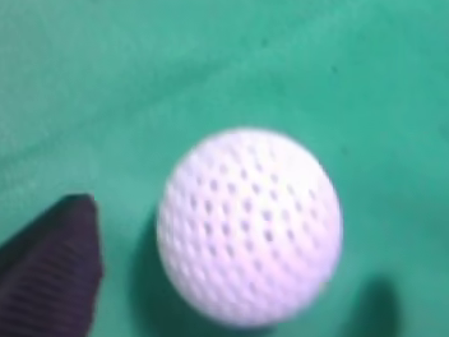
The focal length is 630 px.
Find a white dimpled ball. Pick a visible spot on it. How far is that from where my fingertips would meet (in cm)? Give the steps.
Where the fingertips would meet: pixel (290, 242), depth ≈ 12.0 cm
White dimpled ball: pixel (248, 222), depth ≈ 12.2 cm
Forward = object depth − fingertip depth = 12.2 − 12.0 = 0.2 cm
Right of the fingertips ≈ -0.8 cm
Down from the fingertips ≈ -0.3 cm
Distance = √(forward² + right² + down²) = √(0.2² + (-0.8)² + (-0.3)²) = 0.9 cm
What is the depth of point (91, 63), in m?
0.155
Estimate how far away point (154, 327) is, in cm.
7.7
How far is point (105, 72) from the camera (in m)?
0.155
